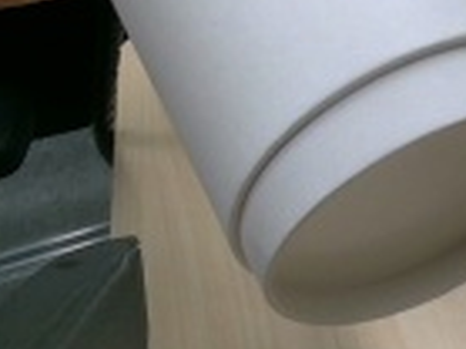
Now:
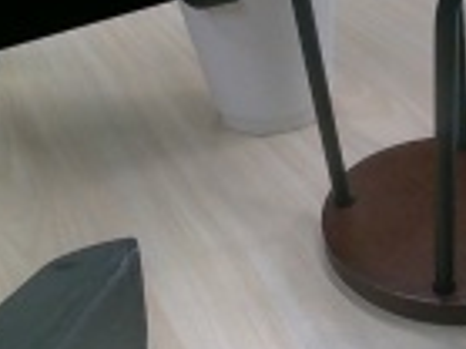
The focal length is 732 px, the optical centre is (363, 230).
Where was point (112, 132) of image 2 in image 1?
hidden
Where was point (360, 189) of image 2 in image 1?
out of view
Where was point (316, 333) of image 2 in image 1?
out of view
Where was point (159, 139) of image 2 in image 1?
hidden
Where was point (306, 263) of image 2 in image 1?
out of view
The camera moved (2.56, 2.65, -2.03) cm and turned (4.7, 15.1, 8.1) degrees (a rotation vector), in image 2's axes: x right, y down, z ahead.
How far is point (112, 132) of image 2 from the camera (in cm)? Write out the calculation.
Same point in image 1: hidden, so can't triangulate
Depth by eye ≈ 38.4 cm
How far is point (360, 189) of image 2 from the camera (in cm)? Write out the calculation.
Same point in image 1: out of view, so can't triangulate
Depth by eye ≈ 30.5 cm
